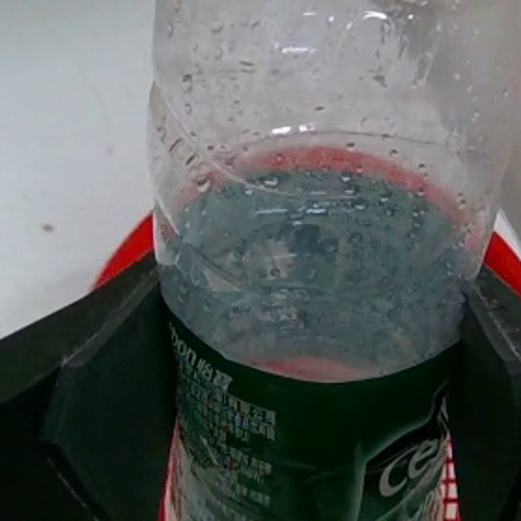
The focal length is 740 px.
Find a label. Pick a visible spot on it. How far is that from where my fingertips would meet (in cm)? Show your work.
Where the fingertips would meet: pixel (314, 261), depth ≈ 14.9 cm
Label: pixel (307, 480), depth ≈ 11.6 cm
Ahead = object depth − fingertip depth = 11.6 − 14.9 = -3.3 cm
Right of the fingertips ≈ 0.0 cm
Down from the fingertips ≈ 3.1 cm
Total distance = √(ahead² + right² + down²) = √((-3.3)² + 0.0² + 3.1²) = 4.5 cm
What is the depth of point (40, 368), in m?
0.08
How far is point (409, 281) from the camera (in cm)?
11.9
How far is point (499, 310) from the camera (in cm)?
10.4
